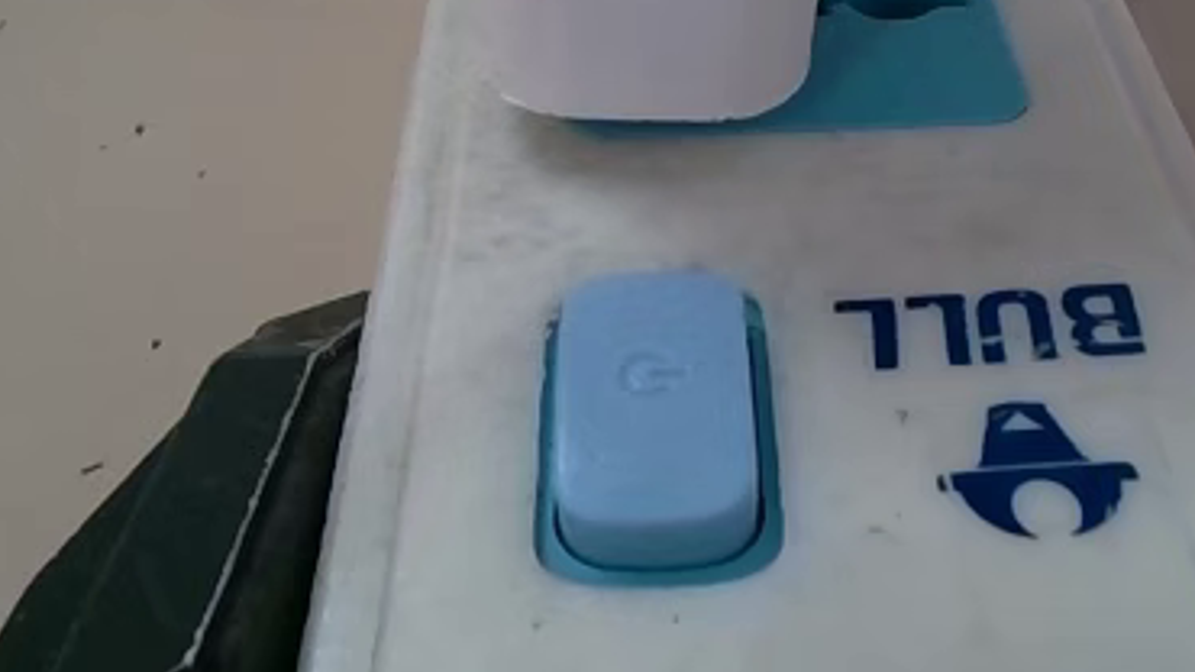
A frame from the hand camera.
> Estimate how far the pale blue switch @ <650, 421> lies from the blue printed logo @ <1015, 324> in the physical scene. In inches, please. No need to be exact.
1 inch.
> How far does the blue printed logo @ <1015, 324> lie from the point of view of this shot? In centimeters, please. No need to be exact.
8 centimeters.
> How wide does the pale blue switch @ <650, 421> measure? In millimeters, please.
12 millimeters.
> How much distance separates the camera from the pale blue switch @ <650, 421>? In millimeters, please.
69 millimeters.
